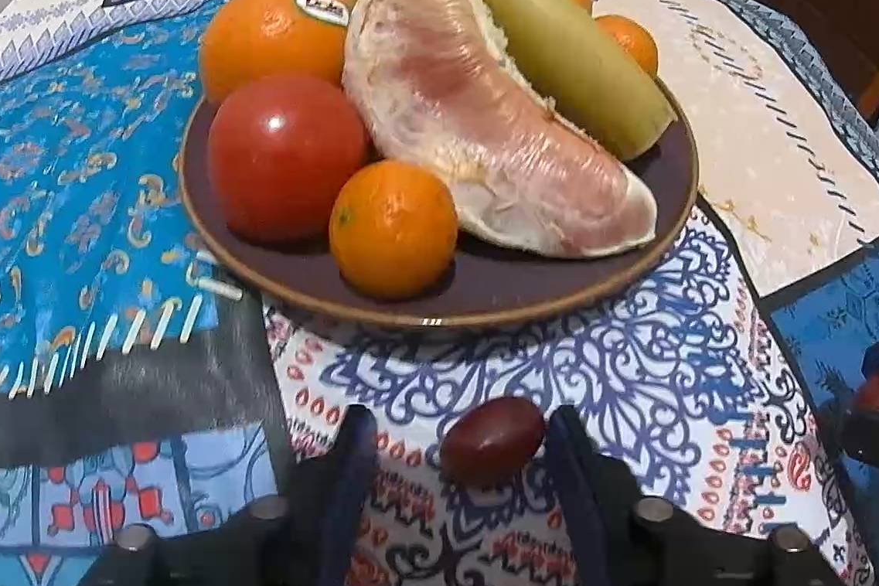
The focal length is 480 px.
Would shifting the dark red grape at (x=492, y=439) to the left, in the camera's view, reduce its clearance from the red tomato at (x=286, y=155)?
Options: yes | no
yes
Taking the top-left corner as the origin, which would have the minimum y pixel coordinate, the red tomato at (x=286, y=155) or the dark red grape at (x=492, y=439)?
Options: the dark red grape | the red tomato
the red tomato
If someone named the wrong side of the red tomato at (x=286, y=155) for the dark red grape at (x=492, y=439) from the camera's view, which side would the error say: right or left?
Options: right | left
left
